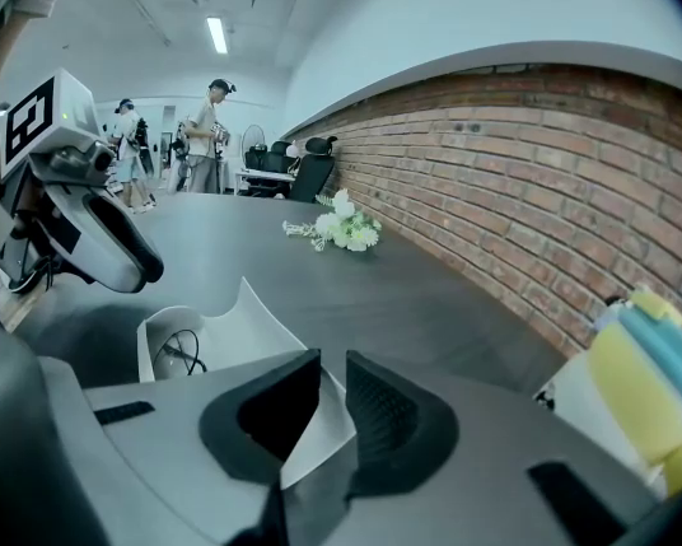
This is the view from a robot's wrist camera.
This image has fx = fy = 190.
How far away does pixel (244, 94) sit from the point where this was shot? Answer in cm. Digits only. 279.1
Depth to pixel (508, 261), please. Answer in cm. Digits only. 45.8
What distance is pixel (442, 219) from the camera at? Answer in cm. Digits only. 65.4
Pixel (237, 121) is how far from the camera? Answer in cm. Digits only. 306.5
Checking: how far is pixel (183, 205) from my camera right now? Answer in cm. Digits only. 44.6
Would pixel (424, 116) be more than 30 cm from the camera in this shot? Return a boolean. true
Say the depth of pixel (219, 239). Answer in cm. Digits only. 32.2
